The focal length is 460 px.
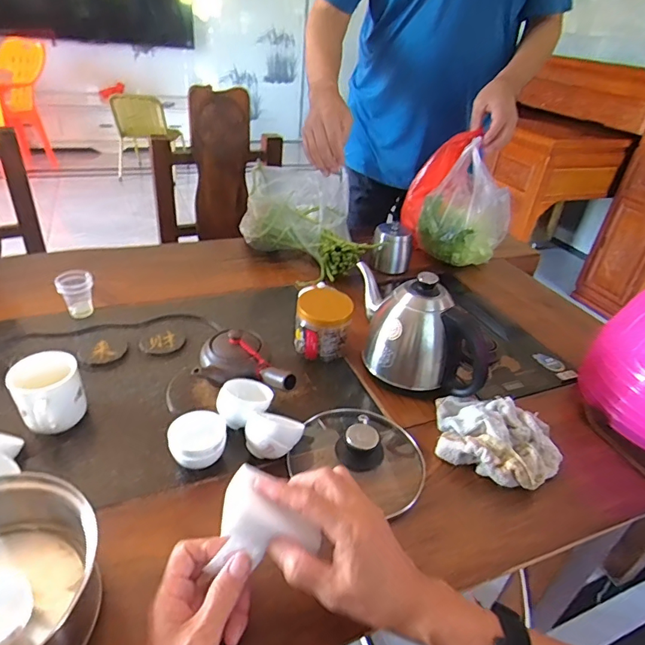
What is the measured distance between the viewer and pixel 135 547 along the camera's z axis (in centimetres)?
44.7

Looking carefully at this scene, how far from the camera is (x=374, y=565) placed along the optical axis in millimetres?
348

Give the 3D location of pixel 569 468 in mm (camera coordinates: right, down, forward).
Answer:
(305, 180, 567)

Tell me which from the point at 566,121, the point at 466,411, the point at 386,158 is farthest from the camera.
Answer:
the point at 566,121

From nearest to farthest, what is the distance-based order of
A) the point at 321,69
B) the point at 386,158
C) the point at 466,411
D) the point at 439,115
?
the point at 466,411, the point at 321,69, the point at 439,115, the point at 386,158

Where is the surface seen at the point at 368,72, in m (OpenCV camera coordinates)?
(0.109, -0.595, 1.092)

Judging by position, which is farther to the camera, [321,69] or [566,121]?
[566,121]

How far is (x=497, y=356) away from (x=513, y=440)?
211 millimetres

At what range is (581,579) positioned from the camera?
1.196 meters

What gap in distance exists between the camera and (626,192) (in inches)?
81.56

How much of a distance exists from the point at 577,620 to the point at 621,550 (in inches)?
8.71

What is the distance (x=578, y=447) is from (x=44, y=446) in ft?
2.168

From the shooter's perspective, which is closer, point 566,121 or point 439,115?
point 439,115

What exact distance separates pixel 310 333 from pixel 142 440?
0.872 ft

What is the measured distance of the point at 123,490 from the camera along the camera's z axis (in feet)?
1.598

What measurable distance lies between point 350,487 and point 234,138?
128.5 cm

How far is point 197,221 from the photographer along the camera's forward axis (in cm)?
151.4

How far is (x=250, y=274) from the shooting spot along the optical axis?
948mm

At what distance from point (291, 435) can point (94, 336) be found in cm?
39.3

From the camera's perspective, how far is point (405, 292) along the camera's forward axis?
61.5cm

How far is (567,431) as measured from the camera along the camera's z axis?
0.603 metres

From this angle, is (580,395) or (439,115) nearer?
(580,395)

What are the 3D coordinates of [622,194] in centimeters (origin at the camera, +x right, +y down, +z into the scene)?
(137.1, -58.6, 209.9)
